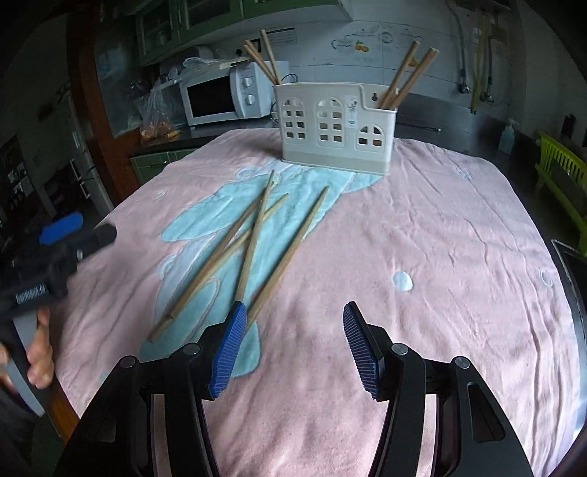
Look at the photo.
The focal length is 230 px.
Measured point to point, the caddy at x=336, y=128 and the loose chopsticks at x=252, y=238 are twenty-two centimetres apart.
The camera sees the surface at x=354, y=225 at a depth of twenty-four centimetres.
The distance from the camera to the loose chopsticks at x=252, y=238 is twenty-four centimetres.
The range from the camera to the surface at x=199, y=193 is thirty-three centimetres.
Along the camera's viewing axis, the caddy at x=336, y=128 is thirty-one centimetres out.
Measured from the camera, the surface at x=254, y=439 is eleven centimetres away.
